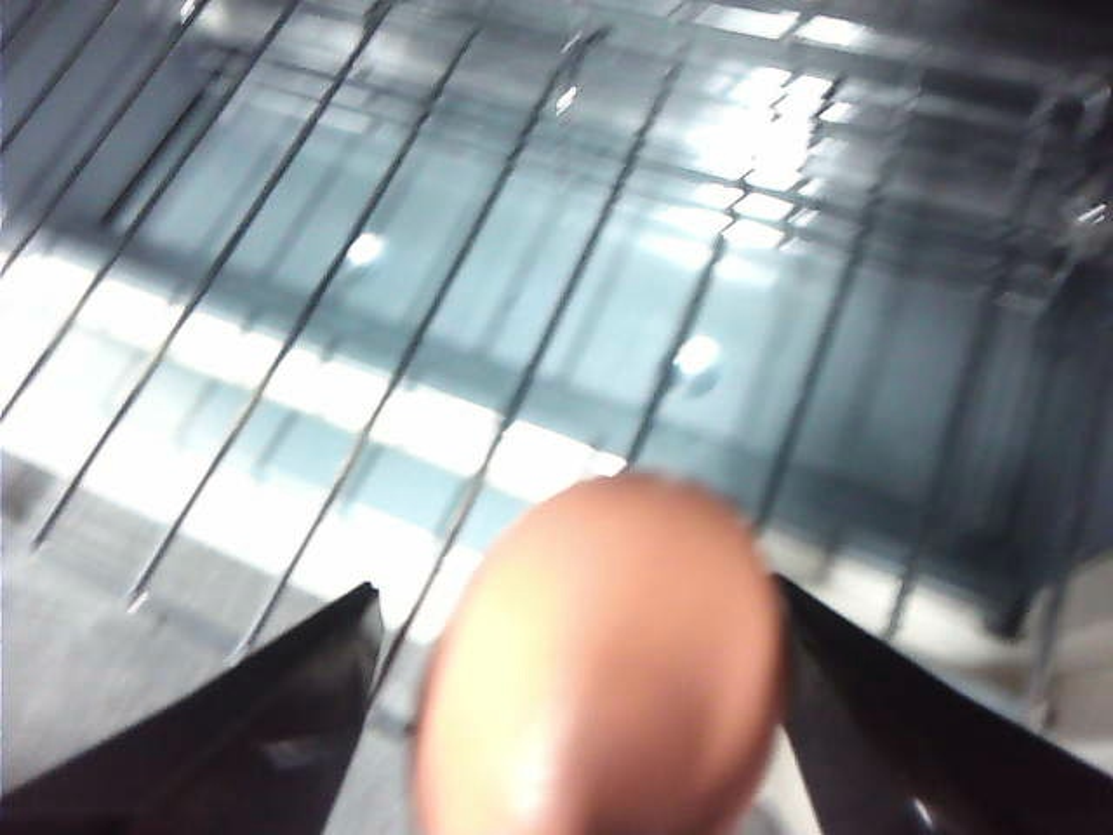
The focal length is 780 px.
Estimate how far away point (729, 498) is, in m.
0.196
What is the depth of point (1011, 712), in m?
0.146
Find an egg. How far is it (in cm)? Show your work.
Pixel: (604, 691)
Endpoints: (435, 654), (783, 654)
Apparent size = 783 - 435 = 348 px
Actual size ≈ 4.2 cm
Depth = focal length * actual size / apparent size = 780 * 4.2 / 348 = 9.4 cm
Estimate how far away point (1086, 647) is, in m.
0.144
